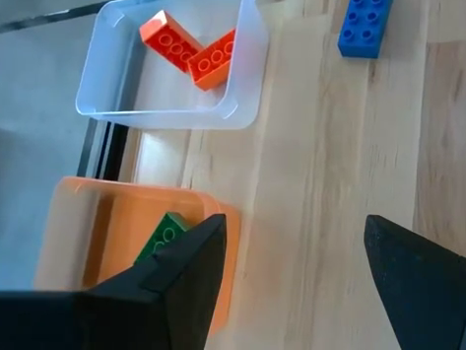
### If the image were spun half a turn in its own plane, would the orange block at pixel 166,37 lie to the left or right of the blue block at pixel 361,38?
right

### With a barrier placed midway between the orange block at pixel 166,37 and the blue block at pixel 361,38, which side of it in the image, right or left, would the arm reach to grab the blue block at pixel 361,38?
right

